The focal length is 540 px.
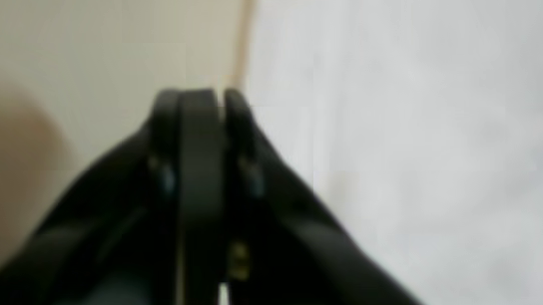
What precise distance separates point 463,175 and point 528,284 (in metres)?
0.03

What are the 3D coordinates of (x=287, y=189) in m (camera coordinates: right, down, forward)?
(0.002, 0.006, 0.093)

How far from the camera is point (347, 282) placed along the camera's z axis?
0.237ft

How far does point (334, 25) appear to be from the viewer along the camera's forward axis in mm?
178

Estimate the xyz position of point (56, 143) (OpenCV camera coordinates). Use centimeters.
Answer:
(-7.9, -0.3, 19.1)

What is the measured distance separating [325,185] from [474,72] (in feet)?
0.18

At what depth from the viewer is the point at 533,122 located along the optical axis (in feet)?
0.53

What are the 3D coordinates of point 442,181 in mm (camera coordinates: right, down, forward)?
(48, 9, 164)

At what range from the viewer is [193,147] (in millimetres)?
104

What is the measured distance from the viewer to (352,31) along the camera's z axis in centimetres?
17.7

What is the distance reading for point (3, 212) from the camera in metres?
0.19

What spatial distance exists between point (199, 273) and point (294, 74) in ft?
0.31

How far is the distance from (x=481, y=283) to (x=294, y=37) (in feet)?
0.30

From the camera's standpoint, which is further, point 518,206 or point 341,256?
point 518,206

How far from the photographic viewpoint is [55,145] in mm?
191

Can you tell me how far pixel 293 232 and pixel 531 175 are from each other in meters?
0.10

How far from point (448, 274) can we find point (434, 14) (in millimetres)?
77

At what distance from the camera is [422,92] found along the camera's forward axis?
170 mm

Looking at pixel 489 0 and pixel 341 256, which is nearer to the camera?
pixel 341 256

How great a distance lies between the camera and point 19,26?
19.8 cm
